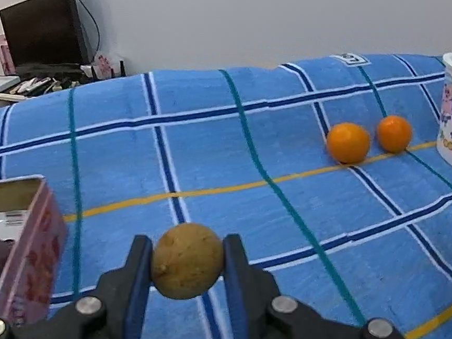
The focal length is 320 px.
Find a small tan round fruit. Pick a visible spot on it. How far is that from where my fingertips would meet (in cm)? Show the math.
Where the fingertips would meet: at (185, 247), depth ≈ 13.1 cm
Small tan round fruit: at (188, 258), depth ≈ 10.8 cm
Ahead = object depth - fingertip depth = 10.8 - 13.1 = -2.3 cm
Right of the fingertips ≈ 0.1 cm
Down from the fingertips ≈ -0.2 cm
Total distance = √(ahead² + right² + down²) = √((-2.3)² + 0.1² + (-0.2)²) = 2.3 cm
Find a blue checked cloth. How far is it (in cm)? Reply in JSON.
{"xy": [408, 230], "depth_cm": 18.6}
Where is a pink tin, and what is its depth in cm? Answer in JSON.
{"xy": [25, 286], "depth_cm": 15.5}
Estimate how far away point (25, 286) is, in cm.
15.5
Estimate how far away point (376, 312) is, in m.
0.14
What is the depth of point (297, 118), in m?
0.29
